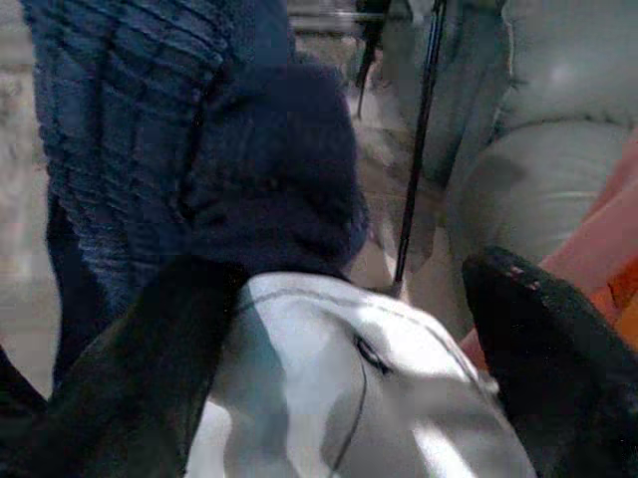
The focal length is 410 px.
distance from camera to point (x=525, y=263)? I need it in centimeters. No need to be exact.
The z-distance from the camera to point (x=525, y=263) is 8 centimeters.

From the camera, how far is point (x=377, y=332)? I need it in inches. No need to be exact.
From the viewpoint of this photo, point (x=377, y=332) is 3 inches away.

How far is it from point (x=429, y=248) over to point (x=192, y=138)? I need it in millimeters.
The estimated distance from point (x=192, y=138) to point (x=429, y=248) is 769 millimeters.

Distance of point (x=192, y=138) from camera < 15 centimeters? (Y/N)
Y

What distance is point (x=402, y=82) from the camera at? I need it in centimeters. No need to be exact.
From the lens, point (x=402, y=82) is about 88 centimeters away.

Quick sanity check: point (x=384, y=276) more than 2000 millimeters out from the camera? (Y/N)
N

